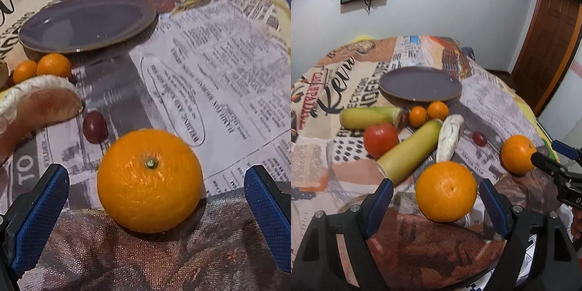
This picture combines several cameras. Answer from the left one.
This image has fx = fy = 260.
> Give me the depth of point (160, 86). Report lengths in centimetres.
24.2 cm
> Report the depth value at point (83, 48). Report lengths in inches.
10.2 in
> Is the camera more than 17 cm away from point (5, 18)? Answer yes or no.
yes
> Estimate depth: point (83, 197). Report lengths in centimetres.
18.4 cm
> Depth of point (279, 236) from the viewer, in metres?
0.076 m
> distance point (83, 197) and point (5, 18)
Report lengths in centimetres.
41.4 cm
